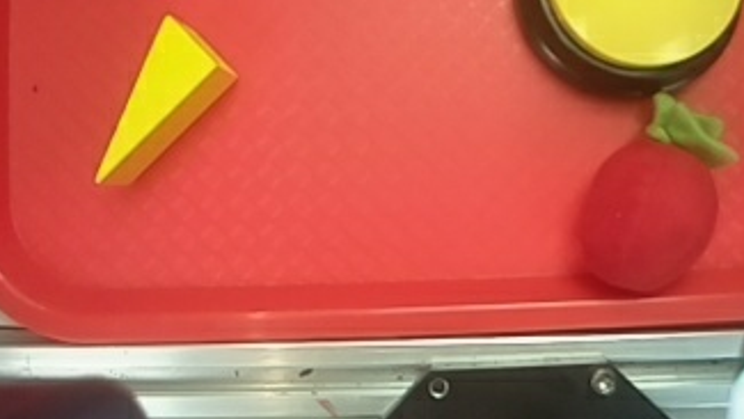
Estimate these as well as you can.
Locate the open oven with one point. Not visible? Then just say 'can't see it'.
can't see it
